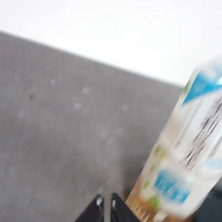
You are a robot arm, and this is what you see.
Please report the left/right offset of the pale tea bottle @ (x=202, y=141) from the gripper.
=> Right: 7.1 centimeters.
Along the gripper's pointing direction, how far is the fingertip plane from the pale tea bottle @ (x=202, y=141)?
=> 9.3 centimeters.
